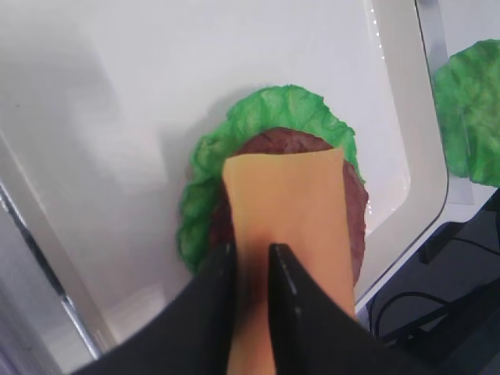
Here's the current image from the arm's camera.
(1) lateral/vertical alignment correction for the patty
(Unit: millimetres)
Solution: right 10 mm, up 25 mm
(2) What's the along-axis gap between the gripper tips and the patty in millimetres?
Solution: 46 mm
